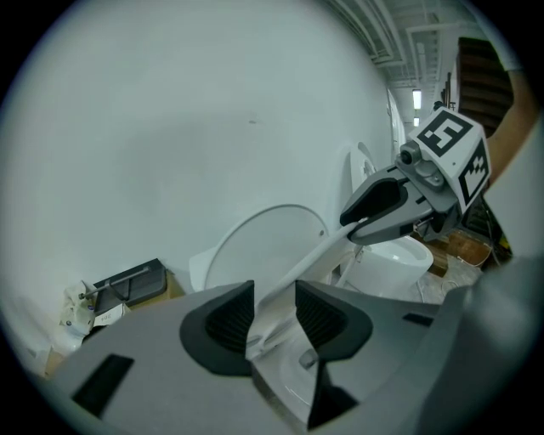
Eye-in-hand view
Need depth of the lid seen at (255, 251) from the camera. 22.8 cm
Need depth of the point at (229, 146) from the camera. 35.9 cm
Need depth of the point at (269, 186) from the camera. 47.6 cm
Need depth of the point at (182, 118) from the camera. 25.9 cm
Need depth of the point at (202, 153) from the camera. 32.2 cm
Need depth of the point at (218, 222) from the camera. 40.4 cm
